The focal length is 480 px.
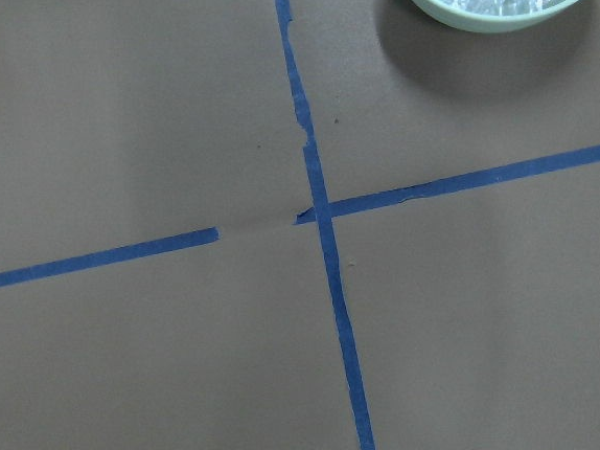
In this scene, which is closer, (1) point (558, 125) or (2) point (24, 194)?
(1) point (558, 125)

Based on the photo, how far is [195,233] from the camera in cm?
32.9

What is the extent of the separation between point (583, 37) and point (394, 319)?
0.705ft

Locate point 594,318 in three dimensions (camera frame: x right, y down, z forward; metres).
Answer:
(0.179, 0.057, 0.290)

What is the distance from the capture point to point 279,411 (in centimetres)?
31.4

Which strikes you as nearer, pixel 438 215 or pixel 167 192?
pixel 438 215

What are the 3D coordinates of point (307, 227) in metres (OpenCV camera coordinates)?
(0.005, 0.002, 0.319)

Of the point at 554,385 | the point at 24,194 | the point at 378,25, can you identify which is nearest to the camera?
the point at 554,385

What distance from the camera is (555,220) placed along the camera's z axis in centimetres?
29.7

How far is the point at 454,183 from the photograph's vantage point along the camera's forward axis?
0.307 m

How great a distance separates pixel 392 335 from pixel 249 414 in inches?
4.21

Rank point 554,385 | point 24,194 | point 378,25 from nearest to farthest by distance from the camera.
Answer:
point 554,385, point 378,25, point 24,194

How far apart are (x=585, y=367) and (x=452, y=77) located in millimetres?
197

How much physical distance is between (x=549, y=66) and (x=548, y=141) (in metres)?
0.048

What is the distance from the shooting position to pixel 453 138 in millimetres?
309

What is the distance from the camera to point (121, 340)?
332 mm

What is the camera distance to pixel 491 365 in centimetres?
29.7

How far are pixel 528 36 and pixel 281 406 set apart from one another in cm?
28.6

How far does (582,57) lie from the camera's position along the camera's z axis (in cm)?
30.0

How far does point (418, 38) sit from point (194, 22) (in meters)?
0.154

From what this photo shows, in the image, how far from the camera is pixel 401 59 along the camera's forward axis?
0.316 m

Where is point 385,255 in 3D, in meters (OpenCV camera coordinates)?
(0.055, 0.020, 0.311)

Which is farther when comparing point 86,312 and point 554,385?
point 86,312
